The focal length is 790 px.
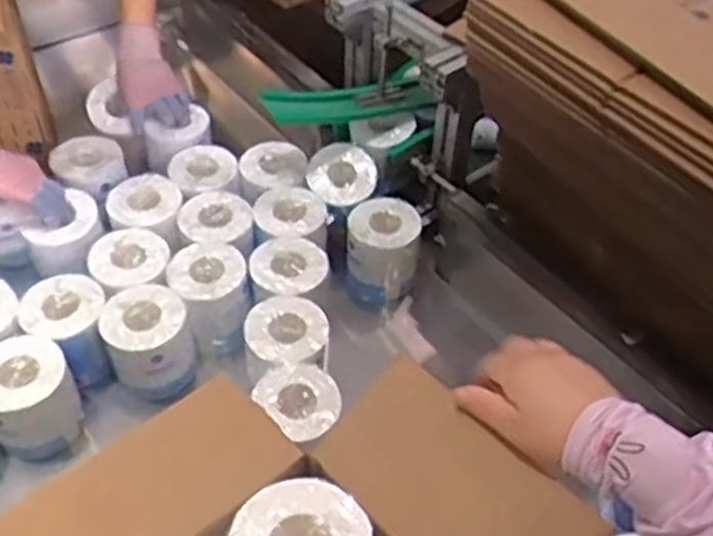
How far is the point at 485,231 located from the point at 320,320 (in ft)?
0.918

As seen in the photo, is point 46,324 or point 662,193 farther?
point 46,324

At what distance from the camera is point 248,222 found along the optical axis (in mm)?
1129

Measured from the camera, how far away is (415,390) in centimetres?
61.2

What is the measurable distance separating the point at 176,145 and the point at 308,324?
1.445ft

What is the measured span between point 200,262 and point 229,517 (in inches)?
20.12

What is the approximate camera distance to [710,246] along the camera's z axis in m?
0.762

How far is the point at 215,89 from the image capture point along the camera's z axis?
161.6cm

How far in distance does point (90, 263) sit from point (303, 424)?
377 mm

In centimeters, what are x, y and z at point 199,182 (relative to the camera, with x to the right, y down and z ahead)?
(-23.2, -12.6, 117.7)

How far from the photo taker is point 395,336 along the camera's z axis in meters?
1.255

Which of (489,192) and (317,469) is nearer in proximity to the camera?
(317,469)

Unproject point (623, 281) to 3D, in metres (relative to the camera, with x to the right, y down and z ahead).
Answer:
(0.352, 0.018, 1.034)

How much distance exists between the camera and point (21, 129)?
122.6 centimetres

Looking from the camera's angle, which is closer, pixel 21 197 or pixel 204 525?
pixel 204 525

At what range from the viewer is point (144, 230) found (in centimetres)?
106.9

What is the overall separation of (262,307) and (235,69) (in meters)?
0.592

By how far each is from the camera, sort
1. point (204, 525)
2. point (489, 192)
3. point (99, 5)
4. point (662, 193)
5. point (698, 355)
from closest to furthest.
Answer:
point (204, 525) < point (662, 193) < point (698, 355) < point (489, 192) < point (99, 5)

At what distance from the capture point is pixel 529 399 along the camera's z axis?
57.8 centimetres

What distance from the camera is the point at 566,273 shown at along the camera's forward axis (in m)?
1.026

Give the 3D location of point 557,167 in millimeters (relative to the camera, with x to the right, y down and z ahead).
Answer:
(247, -123, 964)

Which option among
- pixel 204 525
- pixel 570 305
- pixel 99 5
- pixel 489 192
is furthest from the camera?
pixel 99 5

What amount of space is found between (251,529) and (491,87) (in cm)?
58.1
